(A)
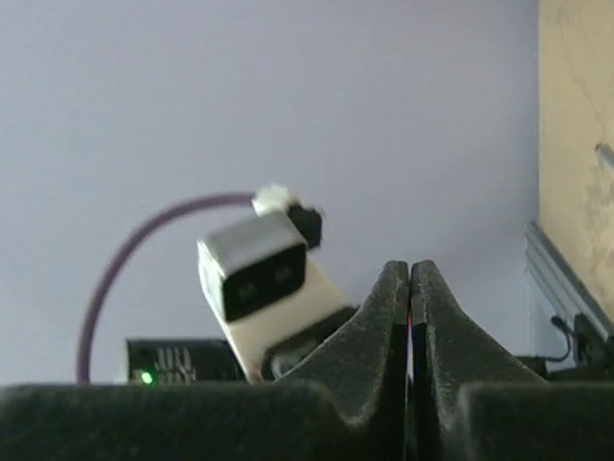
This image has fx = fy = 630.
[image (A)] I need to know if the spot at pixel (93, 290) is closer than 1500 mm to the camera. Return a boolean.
true

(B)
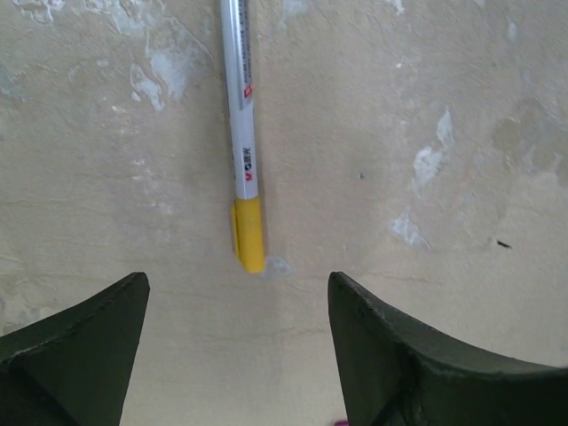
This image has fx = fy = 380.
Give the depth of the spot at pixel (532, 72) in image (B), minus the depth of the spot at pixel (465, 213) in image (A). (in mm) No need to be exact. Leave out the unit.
-665

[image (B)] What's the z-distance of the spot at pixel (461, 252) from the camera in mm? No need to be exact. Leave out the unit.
210

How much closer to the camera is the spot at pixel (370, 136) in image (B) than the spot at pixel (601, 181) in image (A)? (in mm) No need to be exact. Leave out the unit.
408

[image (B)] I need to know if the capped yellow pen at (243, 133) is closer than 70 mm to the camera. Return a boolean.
false

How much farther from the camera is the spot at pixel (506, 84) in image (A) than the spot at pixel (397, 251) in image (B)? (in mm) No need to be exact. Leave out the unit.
545

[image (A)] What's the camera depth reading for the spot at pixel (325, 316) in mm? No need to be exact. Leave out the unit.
304

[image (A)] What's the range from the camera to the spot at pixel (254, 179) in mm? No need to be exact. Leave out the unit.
817

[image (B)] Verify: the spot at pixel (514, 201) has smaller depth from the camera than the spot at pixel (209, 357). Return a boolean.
true

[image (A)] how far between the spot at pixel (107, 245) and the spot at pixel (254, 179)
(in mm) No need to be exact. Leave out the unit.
211

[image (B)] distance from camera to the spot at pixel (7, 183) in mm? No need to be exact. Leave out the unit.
172

